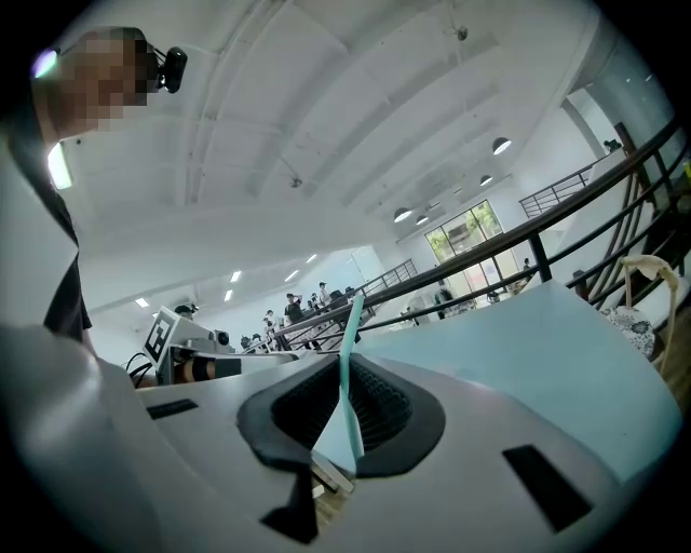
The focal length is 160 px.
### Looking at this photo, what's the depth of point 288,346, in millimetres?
2356

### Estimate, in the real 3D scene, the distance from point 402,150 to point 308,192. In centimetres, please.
277.8

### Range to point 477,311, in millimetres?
713

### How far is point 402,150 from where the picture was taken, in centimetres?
361.4

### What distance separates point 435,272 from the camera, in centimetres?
90.8

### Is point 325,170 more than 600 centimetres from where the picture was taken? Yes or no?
No

